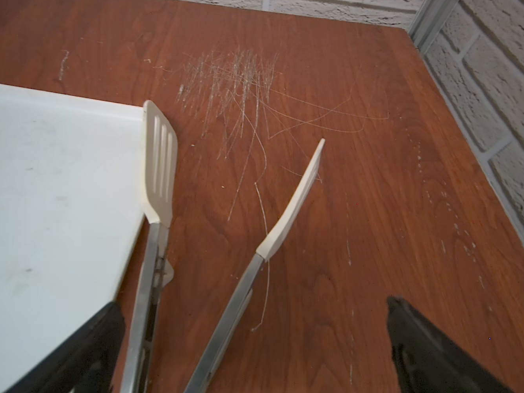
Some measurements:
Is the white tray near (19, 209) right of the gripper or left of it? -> left
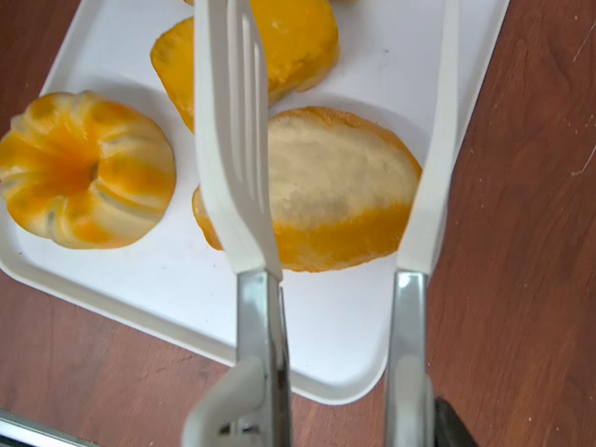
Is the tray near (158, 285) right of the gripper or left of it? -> left
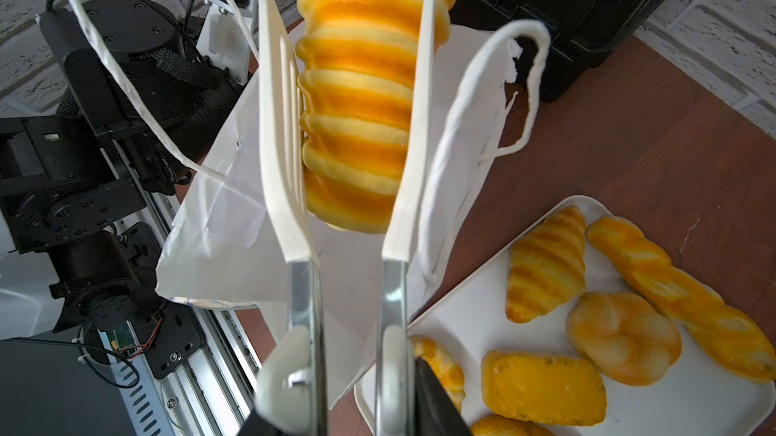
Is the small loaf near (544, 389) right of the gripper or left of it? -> right
